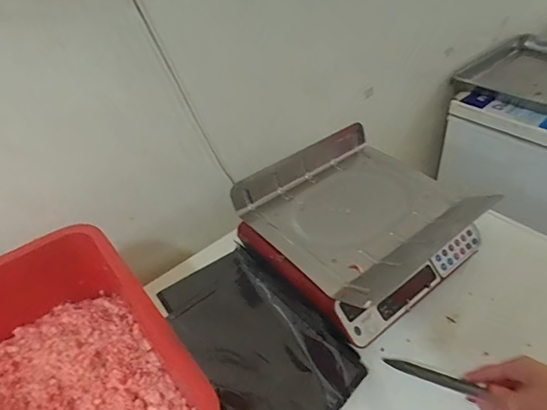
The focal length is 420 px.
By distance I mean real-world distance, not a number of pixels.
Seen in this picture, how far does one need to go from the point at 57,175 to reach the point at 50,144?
5.7 centimetres

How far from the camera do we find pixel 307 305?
27.71 inches

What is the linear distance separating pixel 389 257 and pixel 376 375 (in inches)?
6.93

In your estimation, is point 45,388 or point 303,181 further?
point 303,181

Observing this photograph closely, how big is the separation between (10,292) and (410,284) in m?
0.578

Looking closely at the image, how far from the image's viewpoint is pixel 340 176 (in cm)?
84.9

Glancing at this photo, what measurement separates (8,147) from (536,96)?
1.257 m

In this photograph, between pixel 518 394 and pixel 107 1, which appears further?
pixel 107 1

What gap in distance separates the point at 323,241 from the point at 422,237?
16.9cm

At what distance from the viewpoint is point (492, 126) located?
1.135 m

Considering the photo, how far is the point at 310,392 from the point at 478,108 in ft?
3.085

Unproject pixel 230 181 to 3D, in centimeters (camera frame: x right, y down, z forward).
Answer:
(-8.6, -4.7, 86.3)

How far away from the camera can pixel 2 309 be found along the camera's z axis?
1.828 feet

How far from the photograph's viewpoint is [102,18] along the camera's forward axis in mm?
611

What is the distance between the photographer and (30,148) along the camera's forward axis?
0.706m

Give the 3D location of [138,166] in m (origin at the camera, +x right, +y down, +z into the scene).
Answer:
(-0.248, -0.071, 0.789)

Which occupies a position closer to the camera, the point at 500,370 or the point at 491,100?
the point at 500,370

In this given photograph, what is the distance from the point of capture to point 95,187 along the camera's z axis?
778mm

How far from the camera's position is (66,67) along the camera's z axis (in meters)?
0.652

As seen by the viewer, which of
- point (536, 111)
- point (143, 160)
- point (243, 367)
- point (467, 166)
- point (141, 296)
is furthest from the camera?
point (467, 166)

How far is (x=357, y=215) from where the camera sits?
2.444ft

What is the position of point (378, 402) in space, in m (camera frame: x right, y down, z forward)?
(0.149, 0.280, 0.594)

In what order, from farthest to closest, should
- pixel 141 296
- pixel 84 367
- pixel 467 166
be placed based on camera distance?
pixel 467 166 > pixel 84 367 > pixel 141 296
